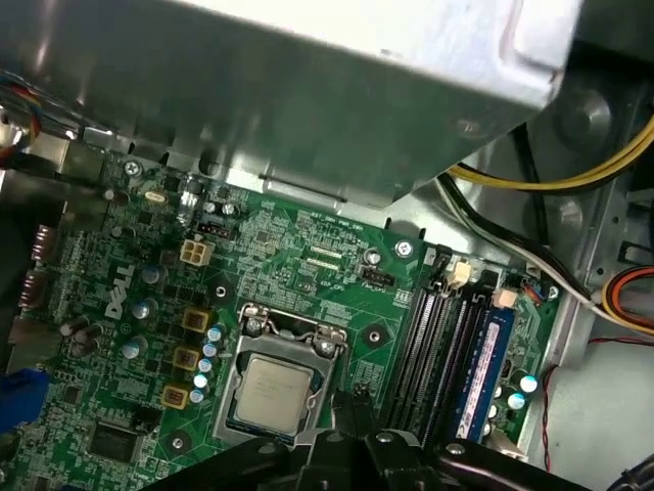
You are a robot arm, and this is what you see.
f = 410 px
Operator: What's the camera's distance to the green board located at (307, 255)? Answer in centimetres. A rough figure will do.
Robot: 19 cm
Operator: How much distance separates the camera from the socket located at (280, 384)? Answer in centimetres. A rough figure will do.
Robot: 19 cm
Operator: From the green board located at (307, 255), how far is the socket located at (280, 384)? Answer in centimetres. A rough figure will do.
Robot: 6 cm
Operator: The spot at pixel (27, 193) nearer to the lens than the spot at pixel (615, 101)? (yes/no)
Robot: Yes
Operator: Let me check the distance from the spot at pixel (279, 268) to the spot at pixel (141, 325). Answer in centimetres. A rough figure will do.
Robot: 7 cm
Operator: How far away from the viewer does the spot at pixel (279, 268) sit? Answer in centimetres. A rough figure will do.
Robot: 19 cm
